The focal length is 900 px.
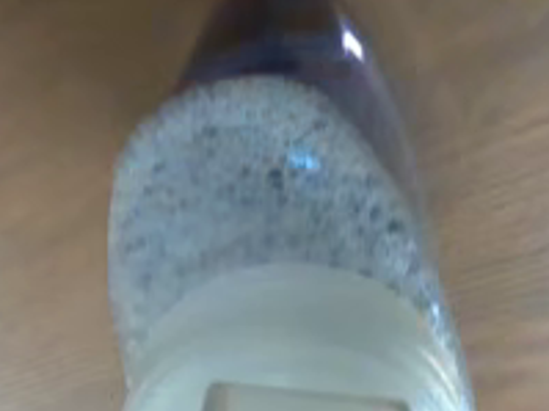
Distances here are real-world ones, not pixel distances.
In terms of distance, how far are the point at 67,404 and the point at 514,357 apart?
0.129m

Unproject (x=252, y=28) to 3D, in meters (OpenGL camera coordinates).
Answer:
(-0.005, 0.039, -0.200)

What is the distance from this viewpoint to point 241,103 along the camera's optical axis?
131mm

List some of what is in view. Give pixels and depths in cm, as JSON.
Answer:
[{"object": "bottle", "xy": [291, 197], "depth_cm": 12.9}]

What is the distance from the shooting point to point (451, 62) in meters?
0.212

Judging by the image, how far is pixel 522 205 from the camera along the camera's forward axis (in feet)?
0.739

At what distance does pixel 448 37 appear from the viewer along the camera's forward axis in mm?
209

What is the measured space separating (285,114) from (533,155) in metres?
0.108

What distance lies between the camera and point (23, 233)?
0.240 meters

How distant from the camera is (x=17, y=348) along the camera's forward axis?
0.839 feet

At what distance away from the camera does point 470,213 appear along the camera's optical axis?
22.7cm

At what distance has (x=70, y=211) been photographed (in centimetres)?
23.6

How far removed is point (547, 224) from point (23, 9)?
0.457 feet

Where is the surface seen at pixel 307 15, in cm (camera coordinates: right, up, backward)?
(0.7, 4.2, -20.1)

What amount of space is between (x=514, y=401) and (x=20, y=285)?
14.1 centimetres
